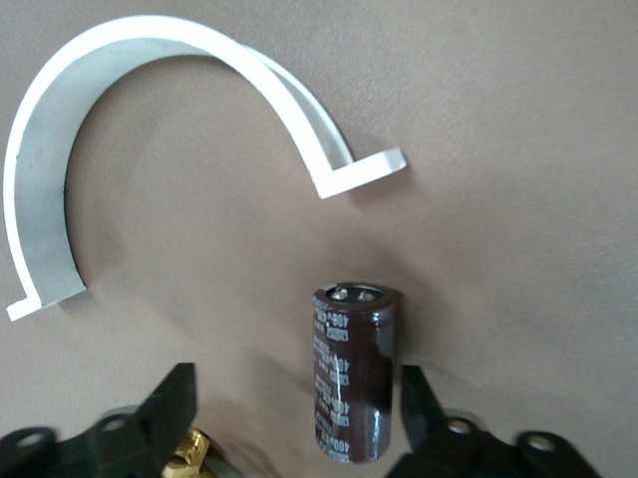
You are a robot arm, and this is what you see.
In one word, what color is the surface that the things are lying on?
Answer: Beige
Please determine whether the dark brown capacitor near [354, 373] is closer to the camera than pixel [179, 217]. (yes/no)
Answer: Yes.
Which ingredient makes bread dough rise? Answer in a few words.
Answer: Yeast
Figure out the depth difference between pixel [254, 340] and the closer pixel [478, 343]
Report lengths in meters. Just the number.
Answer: 0.030
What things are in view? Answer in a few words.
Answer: White curved bracket, brown capacitor, brass-colored fitting, black gripper fingers
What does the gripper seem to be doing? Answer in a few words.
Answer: Reaching to grasp a small cylinder
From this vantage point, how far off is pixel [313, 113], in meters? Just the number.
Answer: 0.135
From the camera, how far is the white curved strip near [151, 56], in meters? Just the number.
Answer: 0.158
